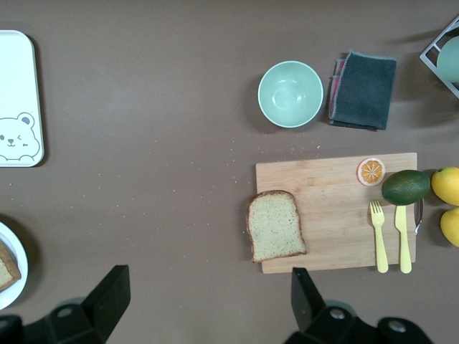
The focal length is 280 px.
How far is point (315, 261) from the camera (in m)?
0.594
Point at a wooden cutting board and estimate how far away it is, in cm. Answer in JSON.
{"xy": [332, 200], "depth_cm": 57.5}
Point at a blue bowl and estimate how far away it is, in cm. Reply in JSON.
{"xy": [290, 89], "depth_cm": 54.4}
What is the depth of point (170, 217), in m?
0.596
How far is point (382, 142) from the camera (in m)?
0.572
